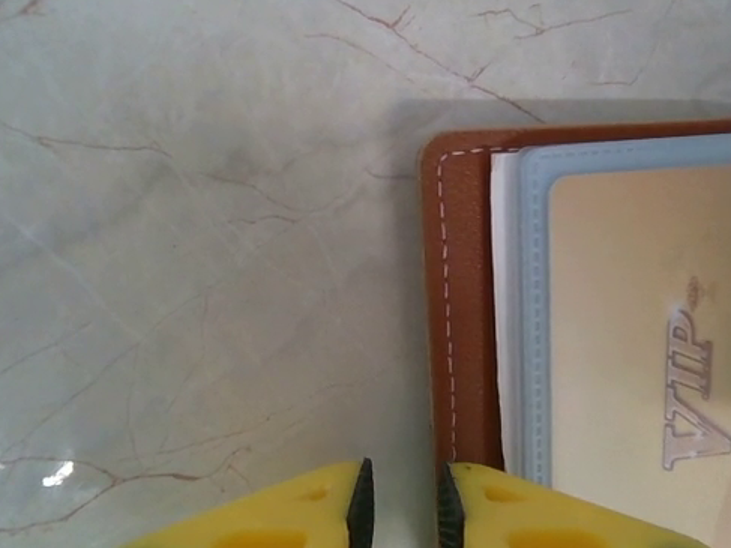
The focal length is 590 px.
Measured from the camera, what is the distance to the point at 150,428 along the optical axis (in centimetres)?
9.1

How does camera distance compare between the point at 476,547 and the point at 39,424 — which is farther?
the point at 39,424

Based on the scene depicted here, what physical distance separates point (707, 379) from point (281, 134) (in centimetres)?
8.1

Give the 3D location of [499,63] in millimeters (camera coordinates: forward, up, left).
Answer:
(92, 33, -21)

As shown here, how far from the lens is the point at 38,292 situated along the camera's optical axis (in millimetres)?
85

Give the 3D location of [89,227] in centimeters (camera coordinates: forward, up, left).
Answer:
(8.5, 0.7, 3.9)

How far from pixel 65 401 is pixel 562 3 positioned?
98 mm

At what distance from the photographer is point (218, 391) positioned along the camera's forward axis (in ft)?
0.304

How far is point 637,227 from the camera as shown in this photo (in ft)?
0.296

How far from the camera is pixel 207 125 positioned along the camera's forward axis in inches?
3.36

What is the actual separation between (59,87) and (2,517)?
6.3cm

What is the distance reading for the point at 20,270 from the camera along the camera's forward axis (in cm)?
8.4

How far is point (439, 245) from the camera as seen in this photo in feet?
0.304

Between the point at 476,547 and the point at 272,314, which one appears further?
the point at 272,314

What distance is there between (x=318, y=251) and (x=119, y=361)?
0.110 feet

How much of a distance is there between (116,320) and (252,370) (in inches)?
0.83

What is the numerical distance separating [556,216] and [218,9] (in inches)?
2.24

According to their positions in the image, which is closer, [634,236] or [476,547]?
[476,547]

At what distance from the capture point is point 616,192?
0.290 ft

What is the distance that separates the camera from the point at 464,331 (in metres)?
0.094

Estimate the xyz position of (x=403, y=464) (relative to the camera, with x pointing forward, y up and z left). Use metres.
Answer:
(0.101, -0.033, -0.007)
